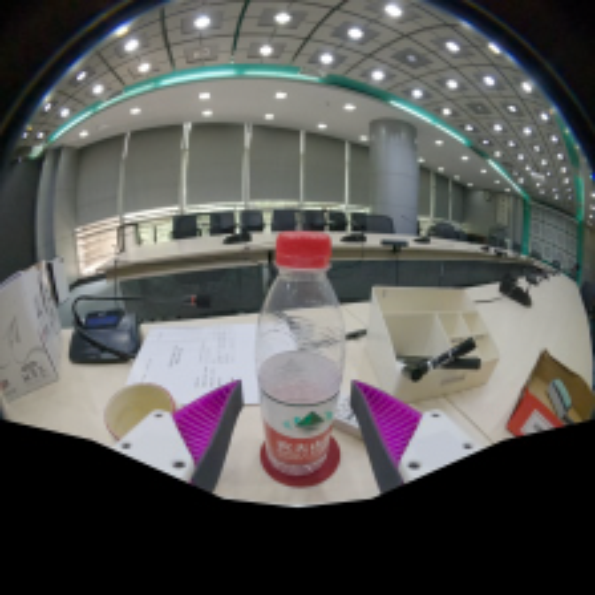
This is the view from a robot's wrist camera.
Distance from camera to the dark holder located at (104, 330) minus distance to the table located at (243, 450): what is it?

0.13 meters

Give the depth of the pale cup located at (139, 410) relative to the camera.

0.16 meters

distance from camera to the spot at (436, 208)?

6.56 meters

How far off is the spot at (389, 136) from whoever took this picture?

3.43 meters

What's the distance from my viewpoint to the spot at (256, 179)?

4.68 meters

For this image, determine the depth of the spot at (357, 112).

3.23 meters

